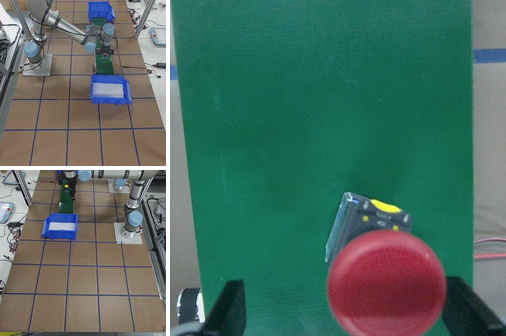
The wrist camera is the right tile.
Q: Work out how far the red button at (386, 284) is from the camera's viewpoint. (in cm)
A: 13.4 centimeters
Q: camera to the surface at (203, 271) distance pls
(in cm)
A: 17.0 centimeters
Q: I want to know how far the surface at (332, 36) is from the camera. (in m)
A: 0.164 meters
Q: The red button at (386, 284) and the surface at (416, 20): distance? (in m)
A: 0.127 meters
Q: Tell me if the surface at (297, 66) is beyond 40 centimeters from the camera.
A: no
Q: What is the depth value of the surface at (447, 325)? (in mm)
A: 145 millimeters
